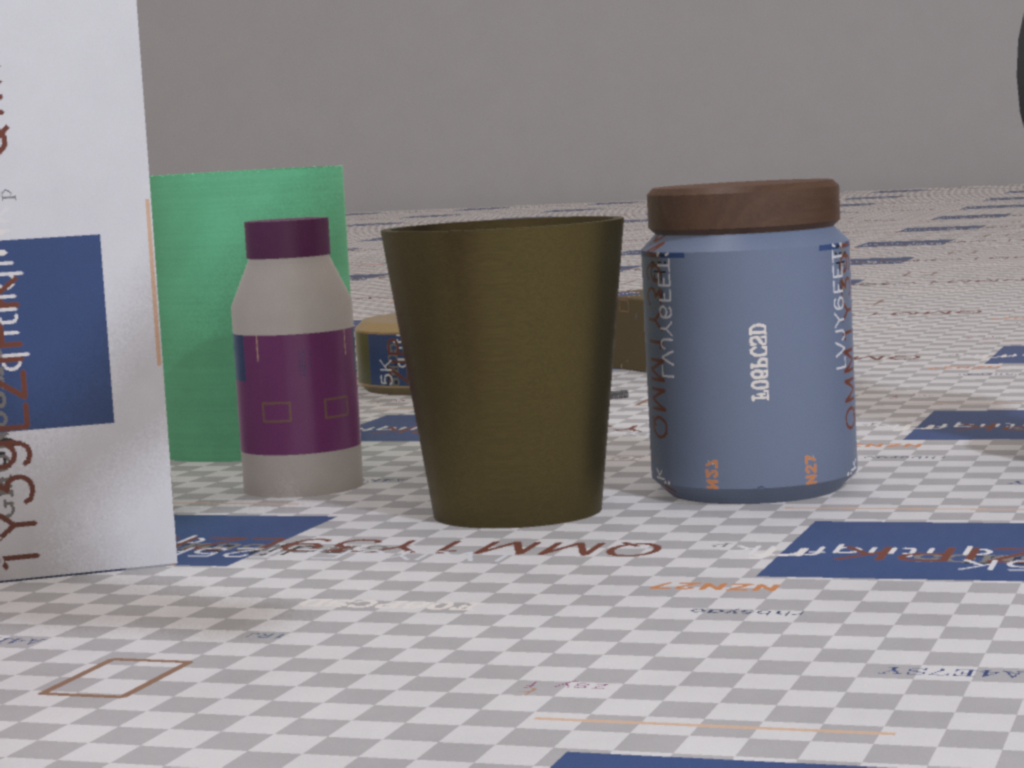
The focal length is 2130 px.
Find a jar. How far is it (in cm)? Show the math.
Location: (749, 341)
Opposite edges: (742, 181), (756, 503)
Span in the image = sqrt((756 - 742)^2 + (503 - 181)^2) = 322 px
Actual span ≈ 10.2 cm
Depth = focal length * actual span / span in the image = 2130 * 10.2 / 322 = 67.5 cm
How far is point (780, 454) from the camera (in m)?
0.675
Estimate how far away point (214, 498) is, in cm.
75.2
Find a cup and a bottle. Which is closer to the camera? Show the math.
Cup: at (509, 362), depth ≈ 65.1 cm
Bottle: at (295, 364), depth ≈ 73.9 cm
Compare the depths: 65.1 < 73.9
Closer to the camera: cup
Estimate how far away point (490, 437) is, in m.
0.657
